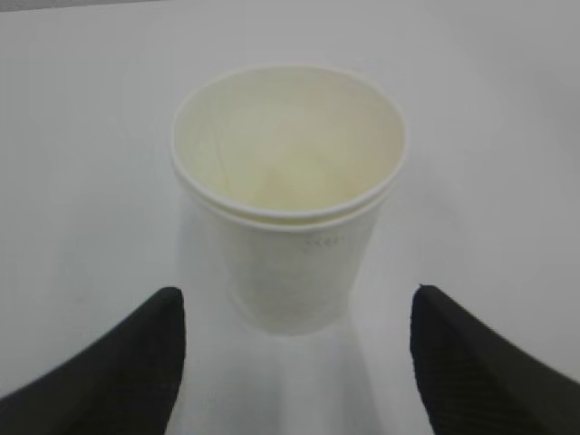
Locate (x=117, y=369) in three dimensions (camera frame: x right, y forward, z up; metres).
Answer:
(-0.031, 0.080, -0.029)

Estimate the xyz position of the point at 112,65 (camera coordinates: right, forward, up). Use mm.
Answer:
(-131, 332, 101)

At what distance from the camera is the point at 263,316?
172 millimetres

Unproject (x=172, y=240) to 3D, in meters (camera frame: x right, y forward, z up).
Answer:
(-0.057, 0.216, -0.018)

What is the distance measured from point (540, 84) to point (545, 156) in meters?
0.079

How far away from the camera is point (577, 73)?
31.5 centimetres

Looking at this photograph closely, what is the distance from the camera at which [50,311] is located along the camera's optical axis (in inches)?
7.48

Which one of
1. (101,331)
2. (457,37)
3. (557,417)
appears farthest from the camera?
(457,37)

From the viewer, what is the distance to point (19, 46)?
0.355m

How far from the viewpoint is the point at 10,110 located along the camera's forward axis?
0.294m

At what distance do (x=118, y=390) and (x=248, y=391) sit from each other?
9.5 centimetres

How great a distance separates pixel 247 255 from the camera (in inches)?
5.27

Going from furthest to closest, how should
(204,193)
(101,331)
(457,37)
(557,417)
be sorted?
(457,37) > (101,331) > (204,193) > (557,417)

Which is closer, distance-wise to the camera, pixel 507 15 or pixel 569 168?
pixel 569 168

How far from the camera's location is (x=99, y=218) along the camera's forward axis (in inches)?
8.91

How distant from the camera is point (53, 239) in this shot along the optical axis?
21.7 cm

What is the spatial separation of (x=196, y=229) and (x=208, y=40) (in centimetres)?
19.9

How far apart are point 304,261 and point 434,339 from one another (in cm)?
4.5

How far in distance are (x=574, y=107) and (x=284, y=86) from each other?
22.2 centimetres

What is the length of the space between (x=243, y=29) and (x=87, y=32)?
12.8 cm

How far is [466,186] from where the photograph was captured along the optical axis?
24.0cm

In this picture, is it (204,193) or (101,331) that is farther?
(101,331)

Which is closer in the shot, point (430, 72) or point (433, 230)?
point (433, 230)
